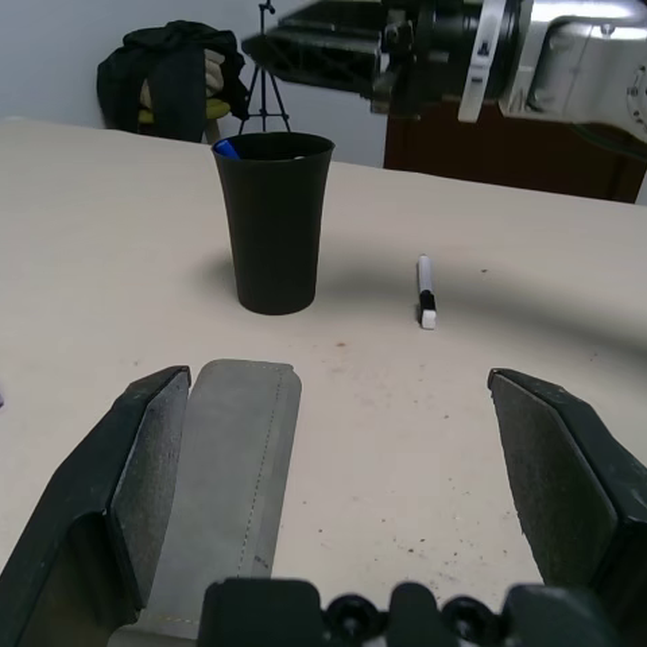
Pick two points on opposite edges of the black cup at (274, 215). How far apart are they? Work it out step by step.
True size ~ 13.2 cm
Edge pixels: (274, 132), (274, 314)
Apparent size = 314 - 132 = 182 px
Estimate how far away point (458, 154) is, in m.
2.121
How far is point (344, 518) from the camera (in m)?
0.236
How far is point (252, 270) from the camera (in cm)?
37.0
